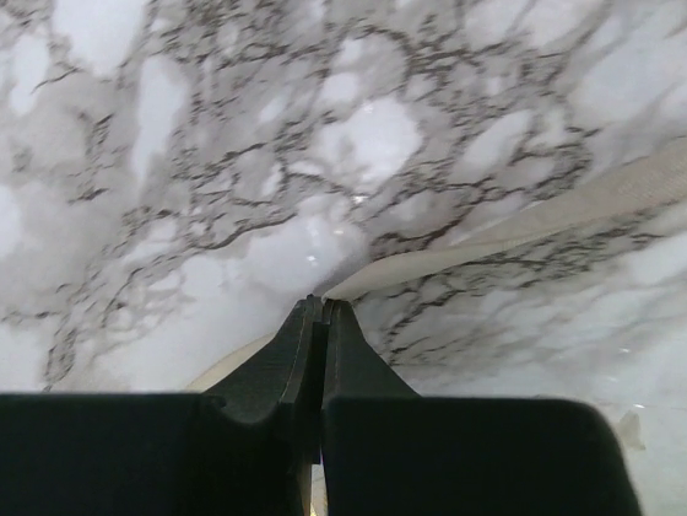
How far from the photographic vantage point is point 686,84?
11.6cm

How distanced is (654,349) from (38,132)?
207mm

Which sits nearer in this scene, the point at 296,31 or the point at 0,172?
the point at 296,31

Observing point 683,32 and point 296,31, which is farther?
point 296,31

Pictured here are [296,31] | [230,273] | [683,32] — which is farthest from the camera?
[230,273]

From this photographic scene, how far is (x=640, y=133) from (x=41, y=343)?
0.216 metres

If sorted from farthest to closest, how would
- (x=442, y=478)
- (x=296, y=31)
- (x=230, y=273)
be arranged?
1. (x=230, y=273)
2. (x=296, y=31)
3. (x=442, y=478)

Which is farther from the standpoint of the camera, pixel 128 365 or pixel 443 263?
pixel 128 365

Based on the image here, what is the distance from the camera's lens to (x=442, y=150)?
0.441 feet

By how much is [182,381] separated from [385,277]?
0.087 meters

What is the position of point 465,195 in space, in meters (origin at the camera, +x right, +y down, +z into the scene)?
(0.035, -0.018, 0.136)

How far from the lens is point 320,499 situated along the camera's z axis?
0.062m

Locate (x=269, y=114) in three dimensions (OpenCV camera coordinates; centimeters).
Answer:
(-2.2, -4.3, 14.4)

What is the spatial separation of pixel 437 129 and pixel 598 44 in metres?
0.045

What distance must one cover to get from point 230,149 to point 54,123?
66 millimetres

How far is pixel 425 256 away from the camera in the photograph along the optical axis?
14.2 cm

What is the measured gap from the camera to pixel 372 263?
0.147 metres

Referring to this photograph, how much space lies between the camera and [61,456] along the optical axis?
0.031 metres

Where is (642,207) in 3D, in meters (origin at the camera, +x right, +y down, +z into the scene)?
(0.079, -0.013, 0.125)

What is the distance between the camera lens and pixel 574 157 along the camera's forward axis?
0.415 ft

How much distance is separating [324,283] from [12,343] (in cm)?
13.5

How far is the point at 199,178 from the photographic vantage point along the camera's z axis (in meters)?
0.155

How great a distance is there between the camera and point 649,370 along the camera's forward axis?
5.32 inches
